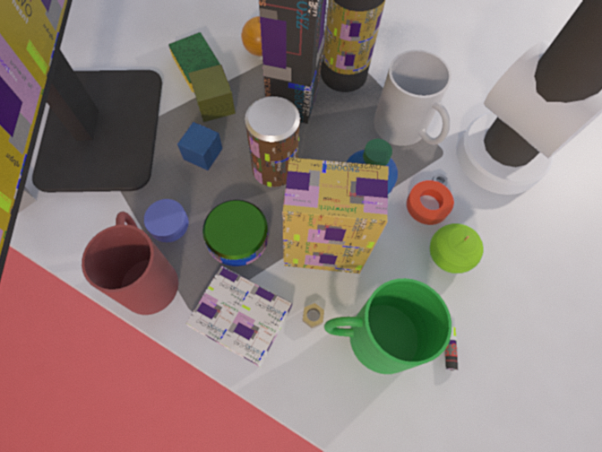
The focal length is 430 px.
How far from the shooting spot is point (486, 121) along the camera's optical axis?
0.626 metres

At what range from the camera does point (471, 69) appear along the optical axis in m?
0.710

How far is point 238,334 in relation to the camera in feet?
1.655

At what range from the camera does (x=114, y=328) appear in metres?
1.411

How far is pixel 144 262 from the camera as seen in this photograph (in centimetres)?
55.6

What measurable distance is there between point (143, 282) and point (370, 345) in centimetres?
24.4

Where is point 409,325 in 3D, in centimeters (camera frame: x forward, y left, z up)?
(53.7, -13.5, -12.4)

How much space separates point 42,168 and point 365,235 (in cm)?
47.7

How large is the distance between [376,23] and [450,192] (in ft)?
0.817

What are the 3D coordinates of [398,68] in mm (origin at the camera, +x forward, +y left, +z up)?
(600, -135, 219)

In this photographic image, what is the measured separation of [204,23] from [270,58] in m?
0.263

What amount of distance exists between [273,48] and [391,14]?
1.078ft

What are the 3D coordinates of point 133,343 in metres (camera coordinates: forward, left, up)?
(1.395, 0.556, -0.389)

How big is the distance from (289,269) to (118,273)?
0.717ft

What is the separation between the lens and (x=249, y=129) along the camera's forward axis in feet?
1.662

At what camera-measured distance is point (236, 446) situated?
1.286 metres

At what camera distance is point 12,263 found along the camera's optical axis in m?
1.489

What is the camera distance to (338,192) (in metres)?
0.419
